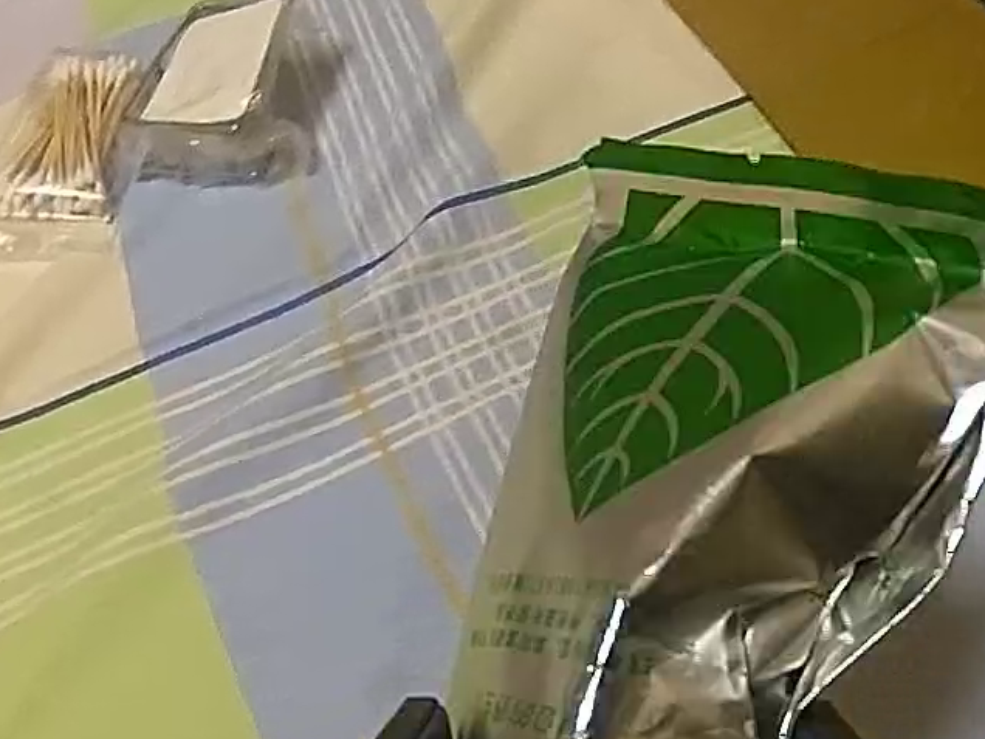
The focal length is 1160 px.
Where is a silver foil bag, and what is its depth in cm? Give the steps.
Location: (779, 377)
Endpoints: (484, 553), (858, 654)
Span in the image = sqrt((858 - 484)^2 + (654 - 553)^2) = 387 px
Actual span: about 5.1 cm
Depth = focal length * actual span / span in the image = 1160 * 5.1 / 387 = 15.3 cm
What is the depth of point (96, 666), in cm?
33.2
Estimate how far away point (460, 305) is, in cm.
39.2
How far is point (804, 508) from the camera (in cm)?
14.2
